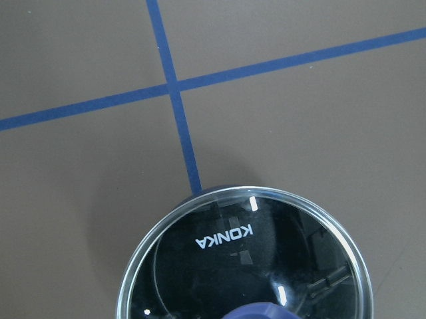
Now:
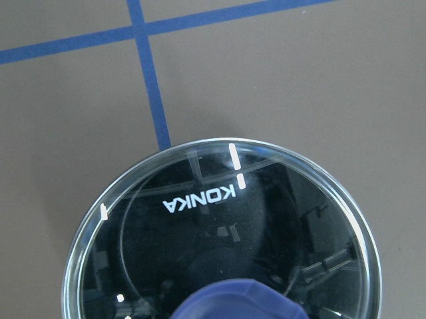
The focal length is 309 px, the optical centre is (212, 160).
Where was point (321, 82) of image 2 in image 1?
[327, 126]
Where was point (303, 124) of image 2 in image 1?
[313, 162]
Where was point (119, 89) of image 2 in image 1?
[156, 136]
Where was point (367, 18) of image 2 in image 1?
[365, 70]
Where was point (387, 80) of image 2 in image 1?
[384, 122]
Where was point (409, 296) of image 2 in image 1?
[410, 309]
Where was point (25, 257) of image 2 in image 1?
[77, 281]
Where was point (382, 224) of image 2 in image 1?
[384, 247]
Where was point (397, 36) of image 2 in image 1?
[391, 84]
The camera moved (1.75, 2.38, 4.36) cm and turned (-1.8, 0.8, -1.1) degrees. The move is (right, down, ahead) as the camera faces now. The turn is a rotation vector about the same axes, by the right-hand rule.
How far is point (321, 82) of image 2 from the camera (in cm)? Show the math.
Match in image 1: (327, 126)
Lens distortion: small
Corrected for the turn = (327, 126) rotated by (1.8, -0.8, 1.1) degrees = (323, 119)
Parallax in y = 119 - 82 = 37 px
Pixels from centre = 119 - 160 = -41 px
Depth = (focal length × move down - pixels from centre × move ahead) / parallax = (309 × 2.38 - (-41) × 4.36) / 37 = (735.42 - (-178.76)) / 37 = 914.18 / 37 = 24.7 cm
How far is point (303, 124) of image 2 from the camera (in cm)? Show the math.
Match in image 1: (313, 162)
Lens distortion: small
Corrected for the turn = (313, 162) rotated by (1.8, -0.8, 1.1) degrees = (308, 154)
Parallax in y = 154 - 124 = 30 px
Pixels from centre = 154 - 160 = -6 px
Depth = (focal length × move down - pixels from centre × move ahead) / parallax = (309 × 2.38 - (-6) × 4.36) / 30 = (735.42 - (-26.16)) / 30 = 761.58 / 30 = 25.4 cm
